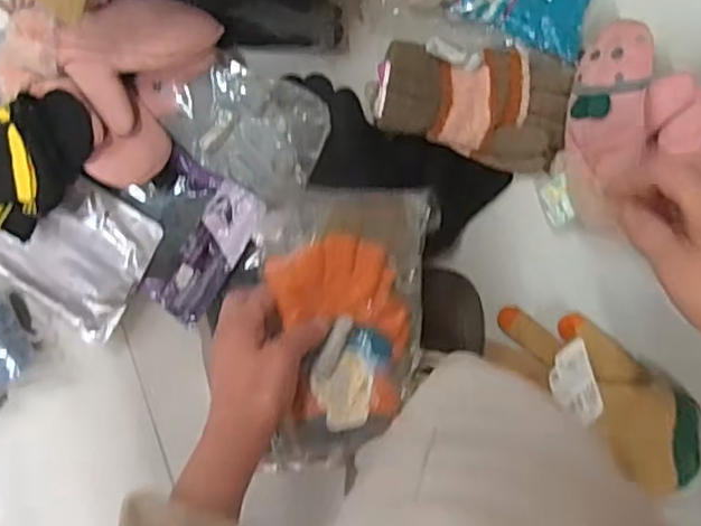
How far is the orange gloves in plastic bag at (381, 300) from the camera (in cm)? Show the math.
Opposite edges: (340, 190), (340, 459)
True size ≈ 20.3 cm
Apparent size = 459 - 190 = 269 px
Focal length ≈ 680 px
Distance = focal length × true size / apparent size = 680 × 20.3 / 269 = 51.3 cm
